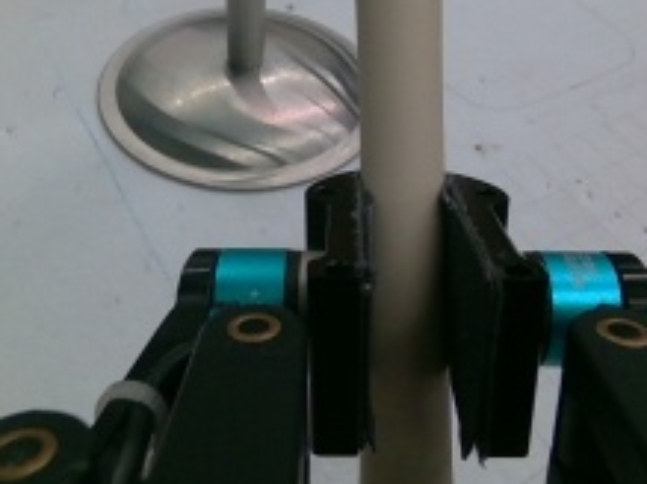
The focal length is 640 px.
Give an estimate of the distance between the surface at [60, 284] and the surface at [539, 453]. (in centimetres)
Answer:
19.2 cm
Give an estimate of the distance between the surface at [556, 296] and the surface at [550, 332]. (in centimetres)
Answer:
0.4 cm
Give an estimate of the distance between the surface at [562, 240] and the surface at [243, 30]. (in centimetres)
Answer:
18.2 cm
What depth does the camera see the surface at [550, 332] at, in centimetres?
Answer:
8.0 cm
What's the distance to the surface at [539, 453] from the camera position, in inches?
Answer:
9.1 in
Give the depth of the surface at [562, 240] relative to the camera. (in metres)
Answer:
0.293 m
